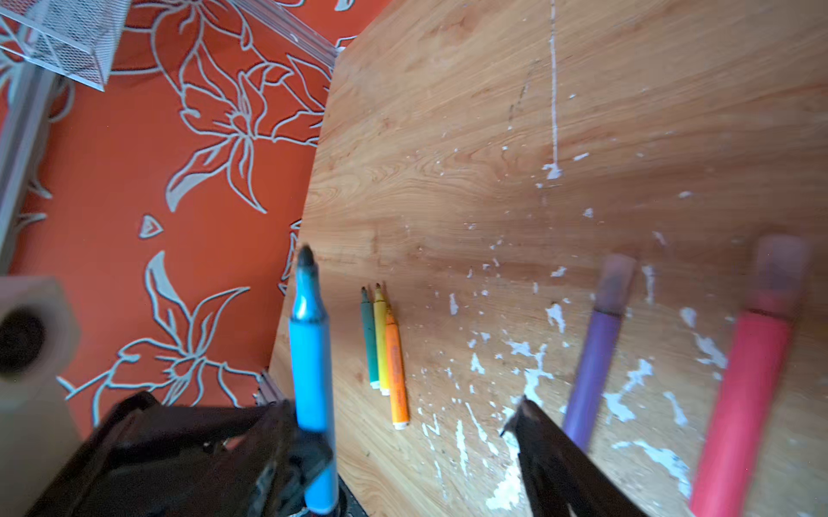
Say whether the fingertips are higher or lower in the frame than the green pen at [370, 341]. lower
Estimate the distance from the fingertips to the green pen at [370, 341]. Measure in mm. 270 millimetres
